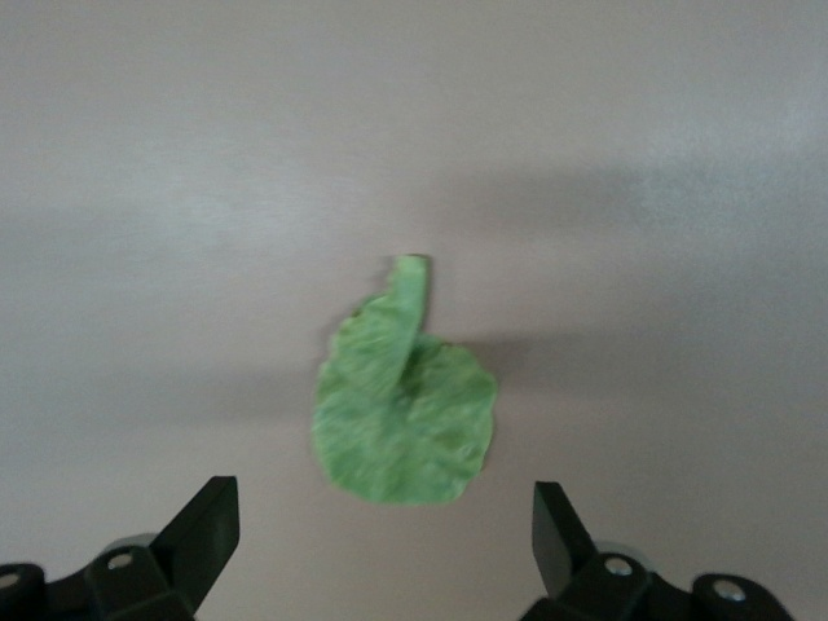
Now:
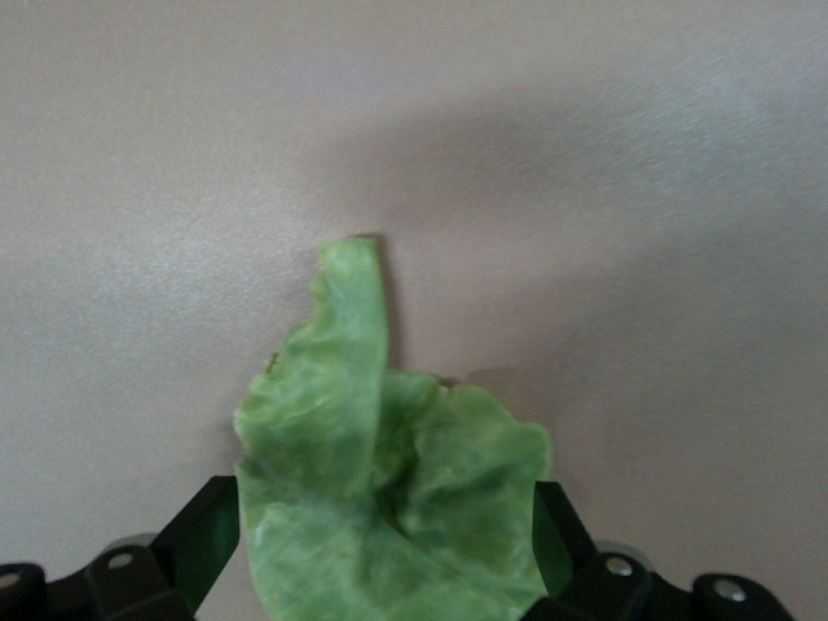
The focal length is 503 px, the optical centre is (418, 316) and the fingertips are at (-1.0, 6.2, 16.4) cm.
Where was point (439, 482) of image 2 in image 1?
[431, 397]
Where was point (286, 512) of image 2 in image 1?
[340, 399]
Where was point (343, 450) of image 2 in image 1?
[384, 368]
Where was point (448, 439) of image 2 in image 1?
[442, 374]
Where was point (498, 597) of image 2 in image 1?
[449, 472]
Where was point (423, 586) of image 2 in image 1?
[410, 455]
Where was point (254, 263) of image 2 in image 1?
[357, 255]
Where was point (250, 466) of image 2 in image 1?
[329, 366]
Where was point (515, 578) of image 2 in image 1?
[460, 462]
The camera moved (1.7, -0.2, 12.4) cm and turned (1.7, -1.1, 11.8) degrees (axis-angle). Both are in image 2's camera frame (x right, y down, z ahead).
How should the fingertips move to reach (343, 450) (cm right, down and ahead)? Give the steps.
Same point in image 1: (384, 368)
Lens distortion: small
Corrected for the turn = (384, 368) rotated by (-1.7, 1.1, -11.8) degrees = (406, 388)
Shift in x = 406 - 343 = 63 px
Pixels from centre = 406 - 418 = -12 px
Depth = (focal length × move right - pixels from centre × move ahead) / shift = (503 × 1.7 - (-12) × 12.4) / 63 = (855.1 - (-148.8)) / 63 = 1003.9 / 63 = 15.9 cm
Right of the camera = (x - centre x) × depth / focal length = (343 - 418) × 15.9 / 503 = -2.4 cm
Down from the camera = (y - centre y) × depth / focal length = (450 - 316) × 15.9 / 503 = 4.2 cm
From the fingertips = (right, down, depth) - fingertips = (-2.4, 4.2, 15.9) - (-1.0, 6.2, 16.4) = (-1.4, -2.0, -0.5) cm
Between the fingers? no
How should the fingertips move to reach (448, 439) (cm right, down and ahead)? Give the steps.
Same point in image 1: (442, 374)
Lens distortion: small
Corrected for the turn = (442, 374) rotated by (-1.7, 1.1, -11.8) degrees = (465, 382)
Shift in y = 382 - 439 = -57 px
Pixels from centre = 382 - 316 = 66 px
Depth = (focal length × move down - pixels from centre × move ahead) / shift = (503 × (-0.2) - 66 × 12.4) / (-57) = (-100.6 - 818.4) / (-57) = -919 / (-57) = 16.1 cm
Right of the camera = (x - centre x) × depth / focal length = (448 - 418) × 16.1 / 503 = 1.0 cm
Down from the camera = (y - centre y) × depth / focal length = (439 - 316) × 16.1 / 503 = 3.9 cm
From the fingertips = (right, down, depth) - fingertips = (1.0, 3.9, 16.1) - (-1.0, 6.2, 16.4) = (2.0, -2.3, -0.3) cm
Between the fingers? no
